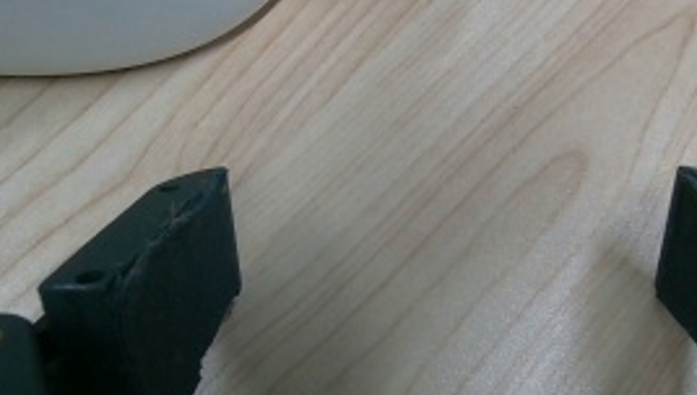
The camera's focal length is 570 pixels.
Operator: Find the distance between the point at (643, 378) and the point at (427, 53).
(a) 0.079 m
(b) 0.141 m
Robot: (a) 0.079 m
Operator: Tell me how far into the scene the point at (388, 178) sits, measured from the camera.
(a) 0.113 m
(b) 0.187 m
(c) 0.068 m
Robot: (a) 0.113 m
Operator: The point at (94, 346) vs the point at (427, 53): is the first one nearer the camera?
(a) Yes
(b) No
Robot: (a) Yes
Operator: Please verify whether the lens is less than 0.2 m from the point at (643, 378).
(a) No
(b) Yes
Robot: (b) Yes
